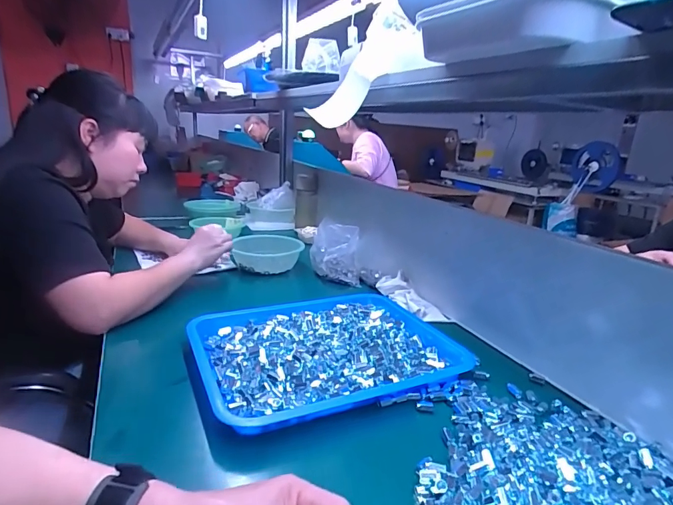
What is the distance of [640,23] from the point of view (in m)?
0.36

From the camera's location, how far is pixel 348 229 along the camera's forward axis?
1054mm

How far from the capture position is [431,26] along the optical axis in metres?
0.54

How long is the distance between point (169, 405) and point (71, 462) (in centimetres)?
53.5

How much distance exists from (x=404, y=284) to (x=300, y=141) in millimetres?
1141

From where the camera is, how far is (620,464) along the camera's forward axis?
0.48 meters

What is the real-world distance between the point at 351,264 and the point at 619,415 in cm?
58.9

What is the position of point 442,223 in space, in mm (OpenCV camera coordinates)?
(216, -59, 865)

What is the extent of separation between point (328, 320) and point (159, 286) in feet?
1.07

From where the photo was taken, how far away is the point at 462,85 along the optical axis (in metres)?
0.60

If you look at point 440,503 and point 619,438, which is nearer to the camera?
point 440,503

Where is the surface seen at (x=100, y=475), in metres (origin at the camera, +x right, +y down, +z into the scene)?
(-0.177, 0.168, 0.318)

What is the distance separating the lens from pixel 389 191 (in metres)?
1.07

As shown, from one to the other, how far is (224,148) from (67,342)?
179.3cm

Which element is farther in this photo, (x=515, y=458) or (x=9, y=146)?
(x=9, y=146)

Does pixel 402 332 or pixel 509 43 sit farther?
pixel 402 332

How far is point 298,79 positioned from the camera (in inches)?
46.86

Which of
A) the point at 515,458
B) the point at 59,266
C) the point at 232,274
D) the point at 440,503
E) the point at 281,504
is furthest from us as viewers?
the point at 232,274

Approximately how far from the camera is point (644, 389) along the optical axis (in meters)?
0.54

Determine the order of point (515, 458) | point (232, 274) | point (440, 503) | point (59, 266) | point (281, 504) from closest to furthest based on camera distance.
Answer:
point (281, 504), point (440, 503), point (515, 458), point (59, 266), point (232, 274)

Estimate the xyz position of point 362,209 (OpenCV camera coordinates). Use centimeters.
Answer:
(7.6, -12.7, 125.0)

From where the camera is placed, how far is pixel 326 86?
0.96 meters

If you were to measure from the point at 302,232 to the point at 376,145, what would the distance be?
1130mm
